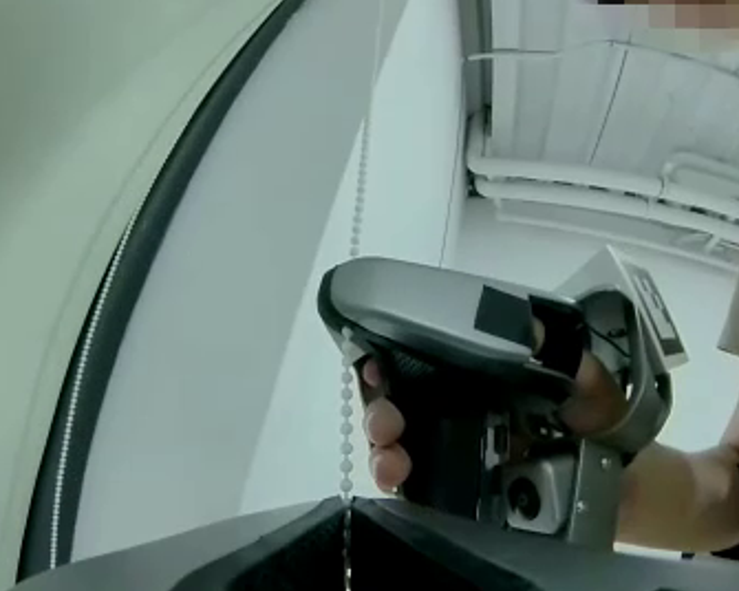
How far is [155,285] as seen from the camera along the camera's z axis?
0.364 metres

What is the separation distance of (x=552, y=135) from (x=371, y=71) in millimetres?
1733

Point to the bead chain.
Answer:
(347, 415)

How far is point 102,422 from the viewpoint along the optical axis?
0.298 metres

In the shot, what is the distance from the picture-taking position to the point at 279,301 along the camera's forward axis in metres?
0.308

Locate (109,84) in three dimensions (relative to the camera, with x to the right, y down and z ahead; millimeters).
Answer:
(-259, -227, 262)

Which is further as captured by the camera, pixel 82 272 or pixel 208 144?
pixel 208 144

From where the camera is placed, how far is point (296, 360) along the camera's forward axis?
1.004 ft

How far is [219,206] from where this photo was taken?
1.270 feet

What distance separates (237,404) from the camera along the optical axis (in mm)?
277

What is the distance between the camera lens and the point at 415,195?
696 mm

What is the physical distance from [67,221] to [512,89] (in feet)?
5.502

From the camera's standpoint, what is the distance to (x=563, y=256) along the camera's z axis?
1786 millimetres

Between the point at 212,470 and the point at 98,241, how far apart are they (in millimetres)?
256

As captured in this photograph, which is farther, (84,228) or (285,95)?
(285,95)

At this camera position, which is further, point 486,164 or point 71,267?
point 486,164

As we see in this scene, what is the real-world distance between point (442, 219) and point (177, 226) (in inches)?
33.03

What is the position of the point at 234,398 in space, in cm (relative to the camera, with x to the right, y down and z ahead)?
(-12.3, 9.2, 28.0)
